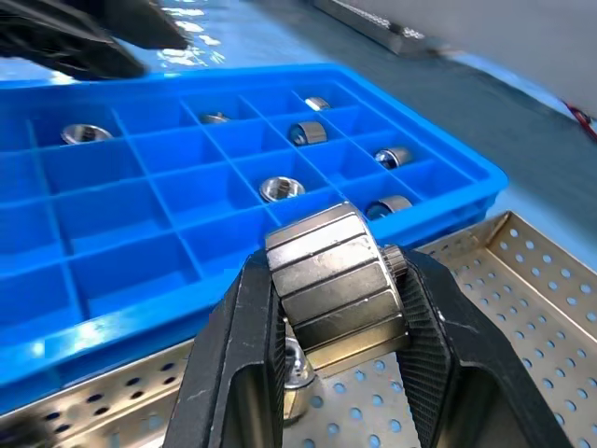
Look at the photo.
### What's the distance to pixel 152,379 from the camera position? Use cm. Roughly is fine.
Depth: 16cm.

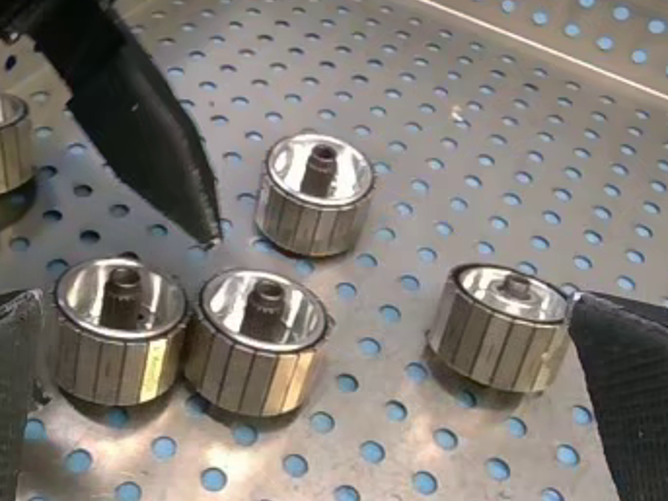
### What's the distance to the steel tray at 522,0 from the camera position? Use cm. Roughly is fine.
Depth: 36cm.

